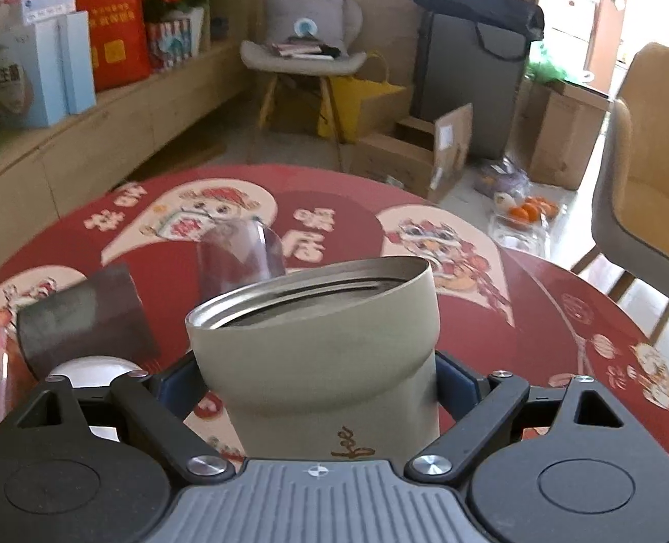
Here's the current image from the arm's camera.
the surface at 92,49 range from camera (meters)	0.71
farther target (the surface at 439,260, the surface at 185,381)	surface at 439,260
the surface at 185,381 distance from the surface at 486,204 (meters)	1.45
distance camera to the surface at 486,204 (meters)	1.38
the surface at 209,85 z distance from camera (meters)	1.28
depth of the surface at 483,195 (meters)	1.42
